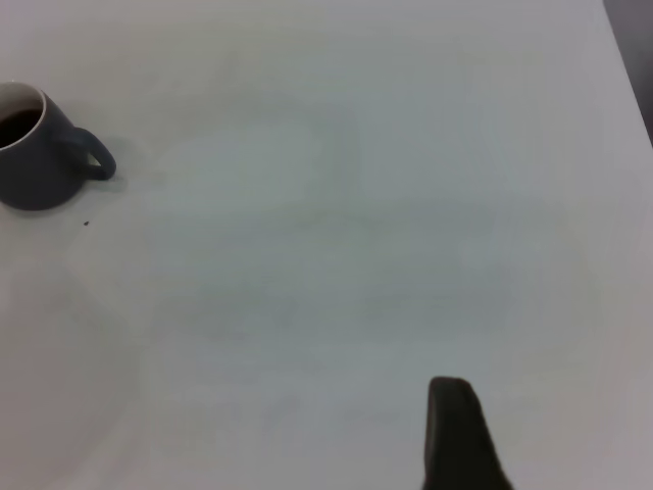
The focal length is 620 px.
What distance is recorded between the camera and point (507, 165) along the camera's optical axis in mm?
498

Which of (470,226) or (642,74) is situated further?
(642,74)

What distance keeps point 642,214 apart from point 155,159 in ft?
1.255

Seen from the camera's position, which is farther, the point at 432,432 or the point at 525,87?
the point at 525,87

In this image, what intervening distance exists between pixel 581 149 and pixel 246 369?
316 millimetres

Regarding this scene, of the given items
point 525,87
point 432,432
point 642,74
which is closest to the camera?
point 432,432

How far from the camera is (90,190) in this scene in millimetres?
504

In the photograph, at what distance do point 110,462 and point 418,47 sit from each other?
0.422 m

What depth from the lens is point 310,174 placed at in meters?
0.503

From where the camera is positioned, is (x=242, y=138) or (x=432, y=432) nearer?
(x=432, y=432)

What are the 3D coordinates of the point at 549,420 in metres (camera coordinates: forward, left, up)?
(0.399, -0.146, -0.108)

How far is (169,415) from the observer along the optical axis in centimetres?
41.3

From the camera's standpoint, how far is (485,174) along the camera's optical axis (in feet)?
1.623

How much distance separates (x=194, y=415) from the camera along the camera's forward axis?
1.352 ft

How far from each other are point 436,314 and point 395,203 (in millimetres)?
98

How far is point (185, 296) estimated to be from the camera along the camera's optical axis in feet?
1.493

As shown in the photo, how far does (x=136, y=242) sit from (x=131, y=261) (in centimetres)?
1.7

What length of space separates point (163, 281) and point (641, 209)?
0.361m

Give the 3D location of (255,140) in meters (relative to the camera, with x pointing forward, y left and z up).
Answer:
(0.521, 0.055, 0.092)

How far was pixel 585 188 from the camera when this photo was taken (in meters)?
0.485

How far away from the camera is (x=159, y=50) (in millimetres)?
572

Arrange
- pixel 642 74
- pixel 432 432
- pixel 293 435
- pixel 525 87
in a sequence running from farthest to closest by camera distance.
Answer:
pixel 642 74
pixel 525 87
pixel 293 435
pixel 432 432

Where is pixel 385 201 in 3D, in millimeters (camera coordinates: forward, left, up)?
(487, -50, 38)
